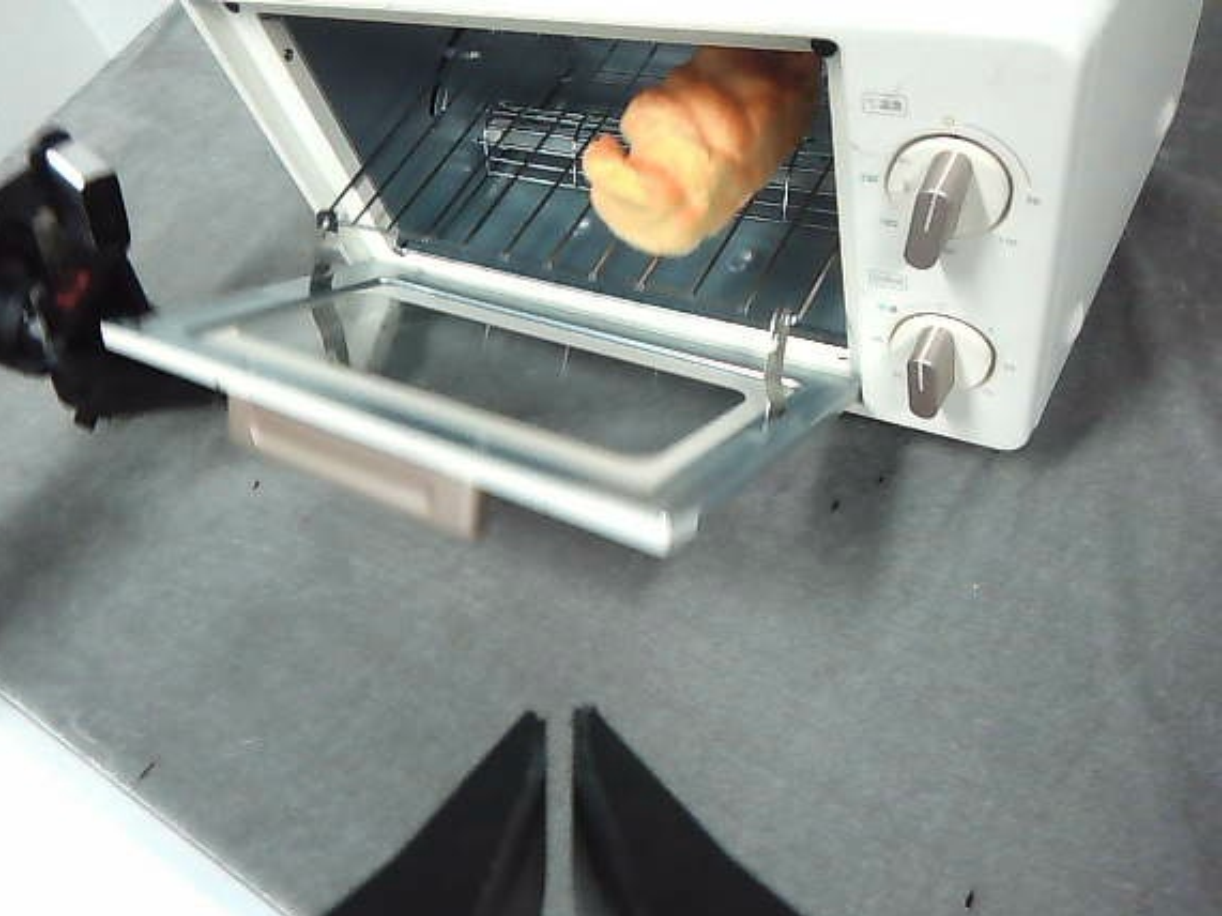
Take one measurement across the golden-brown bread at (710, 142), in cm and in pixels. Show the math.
Physical size ≈ 5.9 cm
Edges: (654, 86), (760, 192)
Size in the image = √((760 - 654)² + (192 - 86)²) = 150 px
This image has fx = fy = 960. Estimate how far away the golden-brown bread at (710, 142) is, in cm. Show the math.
Distance = focal length · physical size / size in the image = 960 · 5.9 / 150 = 37.8 cm
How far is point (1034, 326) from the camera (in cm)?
31.8
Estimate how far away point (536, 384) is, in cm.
50.5
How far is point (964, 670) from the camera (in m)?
0.363
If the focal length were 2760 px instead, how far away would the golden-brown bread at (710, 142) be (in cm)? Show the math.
Distance = focal length · physical size / size in the image = 2760 · 5.9 / 150 = 108.6 cm
